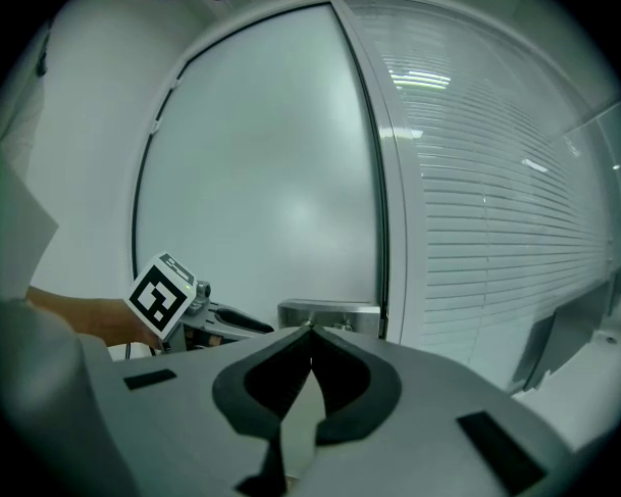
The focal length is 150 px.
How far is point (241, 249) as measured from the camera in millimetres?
301

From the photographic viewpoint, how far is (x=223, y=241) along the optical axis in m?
0.313

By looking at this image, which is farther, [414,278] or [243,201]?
[243,201]

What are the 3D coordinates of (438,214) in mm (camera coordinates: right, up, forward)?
(201, 53, 196)

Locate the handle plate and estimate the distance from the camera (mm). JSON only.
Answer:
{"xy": [329, 315], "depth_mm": 240}

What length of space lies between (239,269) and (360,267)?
23.8 cm

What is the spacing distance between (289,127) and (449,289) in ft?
1.398

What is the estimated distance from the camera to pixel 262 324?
9.28 inches

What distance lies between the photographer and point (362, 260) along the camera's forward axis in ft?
0.794

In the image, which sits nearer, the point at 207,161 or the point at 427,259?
the point at 427,259

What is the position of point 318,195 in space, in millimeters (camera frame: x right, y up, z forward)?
(14, 92, 259)

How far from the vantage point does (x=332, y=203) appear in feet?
0.831

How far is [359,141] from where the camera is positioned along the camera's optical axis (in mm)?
238

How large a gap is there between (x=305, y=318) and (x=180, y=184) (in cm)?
49.9

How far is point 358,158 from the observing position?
240 mm

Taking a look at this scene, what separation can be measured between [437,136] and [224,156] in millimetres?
451

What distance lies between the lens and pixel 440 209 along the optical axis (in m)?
0.195
